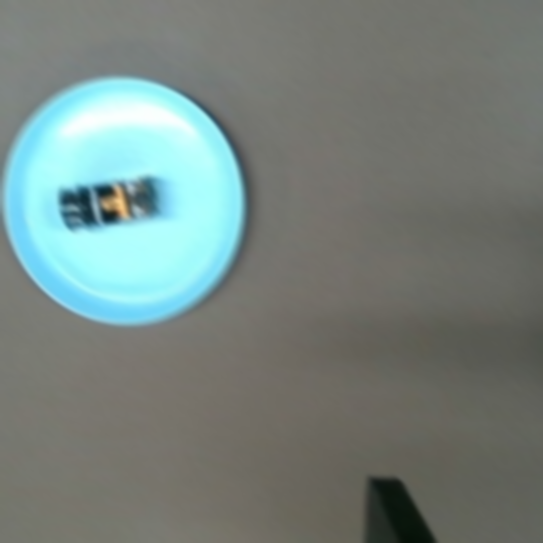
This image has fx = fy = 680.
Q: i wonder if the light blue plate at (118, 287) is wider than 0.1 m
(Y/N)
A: Y
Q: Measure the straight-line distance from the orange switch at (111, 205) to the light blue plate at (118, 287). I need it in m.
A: 0.07 m
